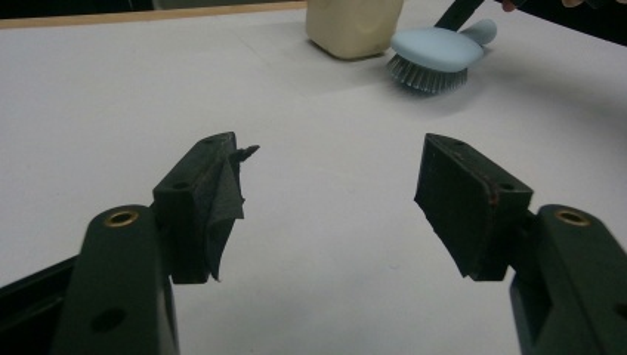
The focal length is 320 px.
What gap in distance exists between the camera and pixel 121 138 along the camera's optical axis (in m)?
0.210

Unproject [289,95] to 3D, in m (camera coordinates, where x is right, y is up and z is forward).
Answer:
(-0.020, 0.070, 0.275)

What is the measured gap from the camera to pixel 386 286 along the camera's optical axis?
153 millimetres

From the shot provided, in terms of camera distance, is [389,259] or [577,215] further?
[389,259]

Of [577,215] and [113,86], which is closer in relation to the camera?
[577,215]

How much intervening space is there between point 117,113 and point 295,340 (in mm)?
202

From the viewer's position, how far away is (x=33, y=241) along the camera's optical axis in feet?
0.489

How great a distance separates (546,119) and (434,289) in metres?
0.237

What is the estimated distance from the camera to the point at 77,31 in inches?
12.76

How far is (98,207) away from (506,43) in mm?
510

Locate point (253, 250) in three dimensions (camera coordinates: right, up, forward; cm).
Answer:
(-2.9, -3.7, 15.9)

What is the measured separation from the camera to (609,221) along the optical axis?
0.203 m

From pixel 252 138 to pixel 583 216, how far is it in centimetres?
18.9

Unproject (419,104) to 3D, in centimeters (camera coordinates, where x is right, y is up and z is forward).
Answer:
(9.6, 6.5, 28.8)

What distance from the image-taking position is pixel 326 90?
0.288 metres

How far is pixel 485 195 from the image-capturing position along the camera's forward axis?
0.254ft

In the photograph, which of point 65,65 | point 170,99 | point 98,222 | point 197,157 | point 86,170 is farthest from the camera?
point 65,65

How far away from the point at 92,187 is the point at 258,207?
9.3 centimetres

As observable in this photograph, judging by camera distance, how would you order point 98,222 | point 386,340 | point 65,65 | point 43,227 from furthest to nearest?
point 65,65 → point 43,227 → point 386,340 → point 98,222

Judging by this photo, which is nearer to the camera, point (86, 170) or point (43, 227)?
point (43, 227)

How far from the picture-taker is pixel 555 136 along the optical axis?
27.2cm

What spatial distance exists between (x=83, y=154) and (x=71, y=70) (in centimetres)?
12.2

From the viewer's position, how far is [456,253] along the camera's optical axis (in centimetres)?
9.1
